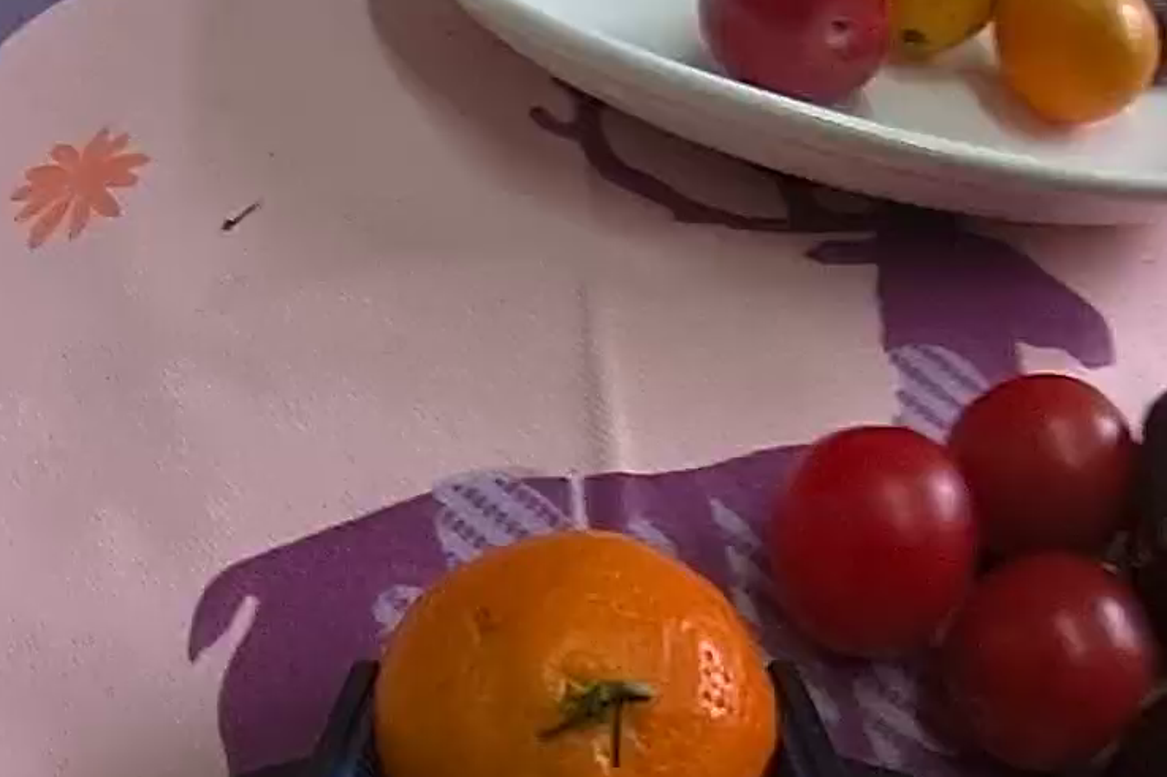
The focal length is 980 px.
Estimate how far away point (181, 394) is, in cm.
15.7
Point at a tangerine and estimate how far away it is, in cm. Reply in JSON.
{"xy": [570, 703], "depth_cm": 9.2}
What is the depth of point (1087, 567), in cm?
11.6
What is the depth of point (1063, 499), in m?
0.123
